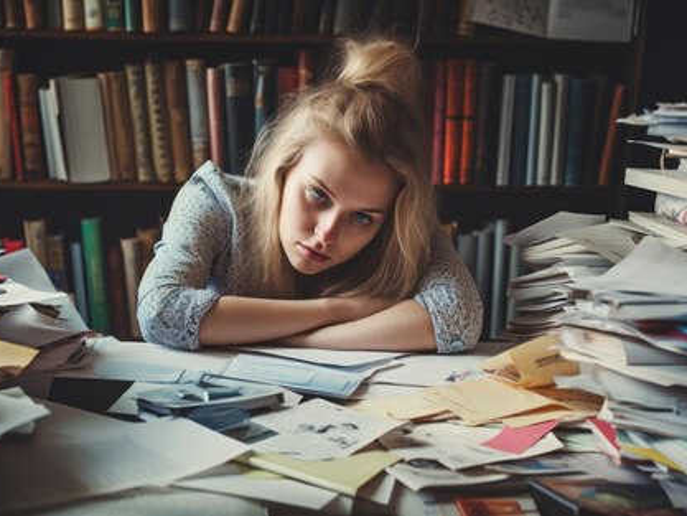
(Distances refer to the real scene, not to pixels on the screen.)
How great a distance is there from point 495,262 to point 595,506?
169cm

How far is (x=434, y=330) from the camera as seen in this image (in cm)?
131

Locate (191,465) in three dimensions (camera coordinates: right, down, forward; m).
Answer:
(-0.14, 0.19, 0.77)

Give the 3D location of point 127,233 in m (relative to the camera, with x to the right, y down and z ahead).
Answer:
(-0.68, -0.08, 2.63)

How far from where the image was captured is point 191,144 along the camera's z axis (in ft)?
7.54

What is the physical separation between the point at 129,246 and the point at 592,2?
1.42 m

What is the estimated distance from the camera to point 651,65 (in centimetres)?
233

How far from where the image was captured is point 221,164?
230 cm

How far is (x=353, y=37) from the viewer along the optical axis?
217 cm

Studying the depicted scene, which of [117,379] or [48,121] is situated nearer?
[117,379]

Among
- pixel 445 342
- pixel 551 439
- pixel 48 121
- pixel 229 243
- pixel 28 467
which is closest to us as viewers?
pixel 28 467

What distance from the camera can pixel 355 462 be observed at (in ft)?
2.65

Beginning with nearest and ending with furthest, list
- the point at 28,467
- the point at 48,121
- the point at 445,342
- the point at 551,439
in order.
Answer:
the point at 28,467
the point at 551,439
the point at 445,342
the point at 48,121

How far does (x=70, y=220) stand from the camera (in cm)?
261

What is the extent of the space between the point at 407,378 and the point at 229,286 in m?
0.53

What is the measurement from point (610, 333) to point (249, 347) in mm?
585

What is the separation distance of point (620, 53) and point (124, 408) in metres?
2.03

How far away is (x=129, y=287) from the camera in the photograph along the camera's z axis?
236cm

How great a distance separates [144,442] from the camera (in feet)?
2.69

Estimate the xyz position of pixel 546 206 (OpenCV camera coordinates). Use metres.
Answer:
(0.64, -0.16, 2.67)

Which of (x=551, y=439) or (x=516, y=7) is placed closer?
(x=551, y=439)

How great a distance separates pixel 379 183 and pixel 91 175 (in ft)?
3.86

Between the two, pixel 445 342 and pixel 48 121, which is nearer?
pixel 445 342
